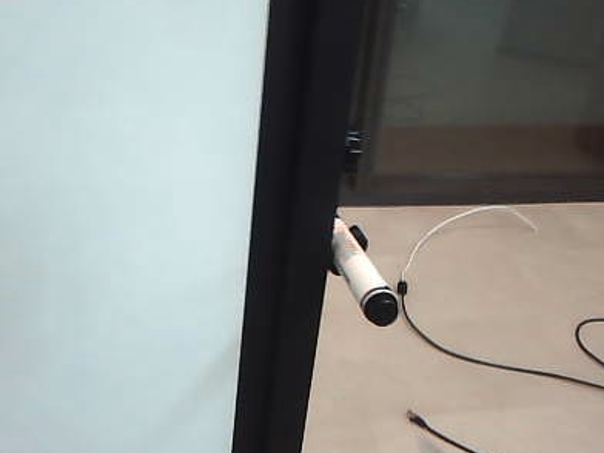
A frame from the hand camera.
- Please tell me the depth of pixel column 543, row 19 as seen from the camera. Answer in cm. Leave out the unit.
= 206.3
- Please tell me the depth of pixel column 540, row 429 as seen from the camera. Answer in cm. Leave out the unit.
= 142.6
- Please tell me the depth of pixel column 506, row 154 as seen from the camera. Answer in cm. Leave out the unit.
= 228.0
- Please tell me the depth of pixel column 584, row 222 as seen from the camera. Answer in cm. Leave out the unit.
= 232.3
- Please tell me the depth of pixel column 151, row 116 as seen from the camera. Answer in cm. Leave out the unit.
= 28.5
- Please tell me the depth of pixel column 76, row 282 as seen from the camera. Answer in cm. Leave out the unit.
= 31.5
